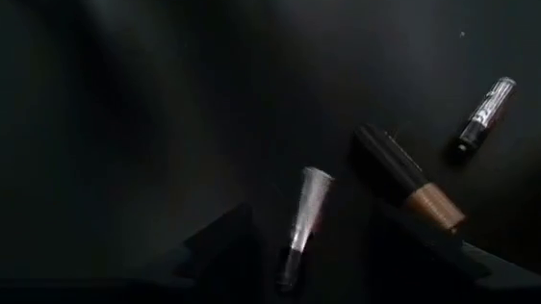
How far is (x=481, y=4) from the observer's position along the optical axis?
0.18m

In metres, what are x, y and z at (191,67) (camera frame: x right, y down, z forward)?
(-0.043, -0.045, 0.171)

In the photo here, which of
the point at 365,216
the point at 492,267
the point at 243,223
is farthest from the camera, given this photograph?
the point at 365,216

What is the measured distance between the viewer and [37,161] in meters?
0.14

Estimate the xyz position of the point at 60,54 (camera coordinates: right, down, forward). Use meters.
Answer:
(-0.123, -0.057, 0.186)

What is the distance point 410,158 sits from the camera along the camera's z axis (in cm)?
13.0

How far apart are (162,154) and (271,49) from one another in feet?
0.27

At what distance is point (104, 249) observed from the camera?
11.8cm

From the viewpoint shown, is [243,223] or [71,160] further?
[71,160]

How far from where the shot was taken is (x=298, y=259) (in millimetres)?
111

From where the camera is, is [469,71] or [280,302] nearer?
[280,302]

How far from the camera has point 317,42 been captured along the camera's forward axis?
0.18 metres

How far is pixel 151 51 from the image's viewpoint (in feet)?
0.59

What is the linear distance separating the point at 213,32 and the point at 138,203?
11.1 cm

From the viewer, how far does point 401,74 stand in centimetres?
15.7

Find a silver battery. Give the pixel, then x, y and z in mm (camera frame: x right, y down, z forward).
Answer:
[303, 221], at (13, 26, 118)

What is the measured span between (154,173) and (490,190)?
0.14 metres
